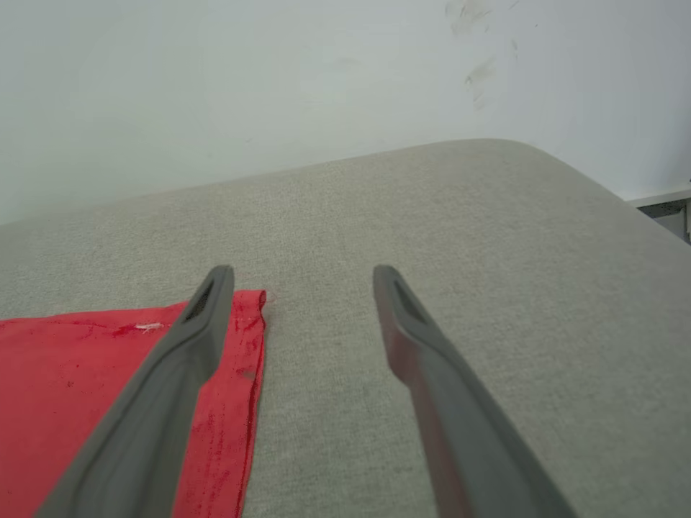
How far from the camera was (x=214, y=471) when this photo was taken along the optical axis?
156mm

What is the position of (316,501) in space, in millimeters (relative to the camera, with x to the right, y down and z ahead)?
(-13, 107, 154)

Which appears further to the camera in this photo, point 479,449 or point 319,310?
point 319,310

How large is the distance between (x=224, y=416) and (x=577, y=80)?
0.717 m

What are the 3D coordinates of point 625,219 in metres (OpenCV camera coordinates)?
(0.223, -0.032, 0.305)

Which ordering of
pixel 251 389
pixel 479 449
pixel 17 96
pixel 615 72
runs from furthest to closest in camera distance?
pixel 615 72 → pixel 17 96 → pixel 251 389 → pixel 479 449

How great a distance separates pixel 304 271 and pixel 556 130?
0.608 meters

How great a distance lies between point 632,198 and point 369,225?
0.756 metres

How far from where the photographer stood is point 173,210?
34.8 centimetres

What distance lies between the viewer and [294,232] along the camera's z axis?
296 mm

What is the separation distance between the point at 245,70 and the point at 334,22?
5.51 inches

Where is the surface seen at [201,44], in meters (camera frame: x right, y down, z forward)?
(-0.197, -0.298, 0.455)

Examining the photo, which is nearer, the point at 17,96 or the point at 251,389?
the point at 251,389

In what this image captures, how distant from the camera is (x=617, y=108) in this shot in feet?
2.136

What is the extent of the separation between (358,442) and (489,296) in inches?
4.94

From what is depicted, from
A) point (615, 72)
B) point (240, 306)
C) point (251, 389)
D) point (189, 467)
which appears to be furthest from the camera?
point (615, 72)

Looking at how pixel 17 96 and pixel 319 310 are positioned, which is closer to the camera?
pixel 319 310

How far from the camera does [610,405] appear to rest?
7.31 inches

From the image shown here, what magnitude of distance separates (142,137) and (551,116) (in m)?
0.678

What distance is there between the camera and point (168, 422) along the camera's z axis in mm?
60

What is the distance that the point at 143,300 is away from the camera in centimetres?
24.1

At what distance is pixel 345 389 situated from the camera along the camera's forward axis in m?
0.189

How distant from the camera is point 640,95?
0.642 meters
